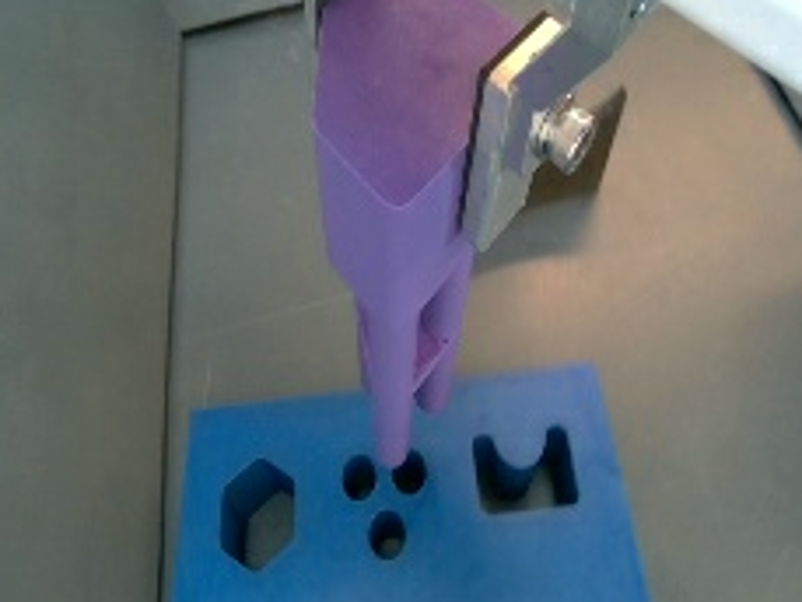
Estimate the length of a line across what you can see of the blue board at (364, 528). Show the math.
True span: about 22.7 cm
Edges: (183, 528), (632, 528)
Span in pixels = 632 - 183 = 449 px
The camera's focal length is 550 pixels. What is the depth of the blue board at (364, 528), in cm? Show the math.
Depth = focal length * true span / span in pixels = 550 * 22.7 / 449 = 27.8 cm
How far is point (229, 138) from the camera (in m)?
0.47
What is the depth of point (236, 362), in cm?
38.0
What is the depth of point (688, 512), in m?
0.32
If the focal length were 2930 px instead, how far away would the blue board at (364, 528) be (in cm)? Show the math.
Depth = focal length * true span / span in pixels = 2930 * 22.7 / 449 = 148.1 cm
